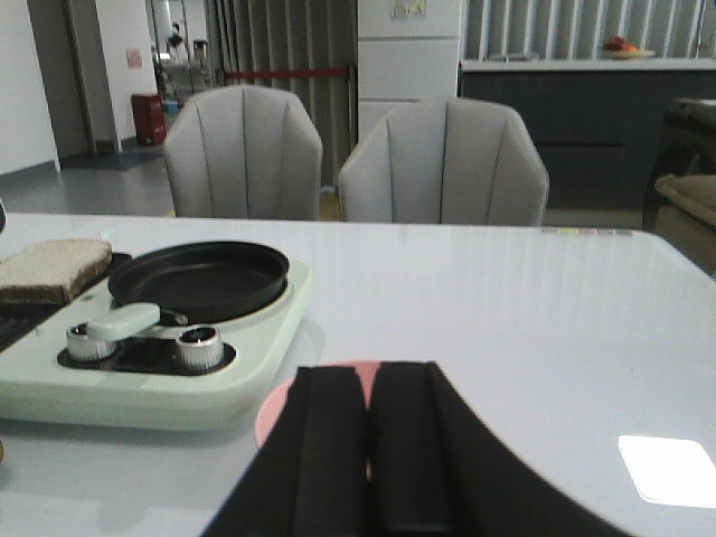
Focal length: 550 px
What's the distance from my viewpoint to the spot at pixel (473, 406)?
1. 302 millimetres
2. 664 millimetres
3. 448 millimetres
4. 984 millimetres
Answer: 3
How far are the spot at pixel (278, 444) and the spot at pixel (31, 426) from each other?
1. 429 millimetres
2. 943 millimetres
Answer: 1
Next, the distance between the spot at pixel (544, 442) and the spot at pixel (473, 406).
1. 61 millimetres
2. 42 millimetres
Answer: 1
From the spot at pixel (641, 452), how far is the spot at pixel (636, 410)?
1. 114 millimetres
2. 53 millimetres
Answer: 2
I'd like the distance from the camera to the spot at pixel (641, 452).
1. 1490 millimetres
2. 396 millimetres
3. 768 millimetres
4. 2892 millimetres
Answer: 2
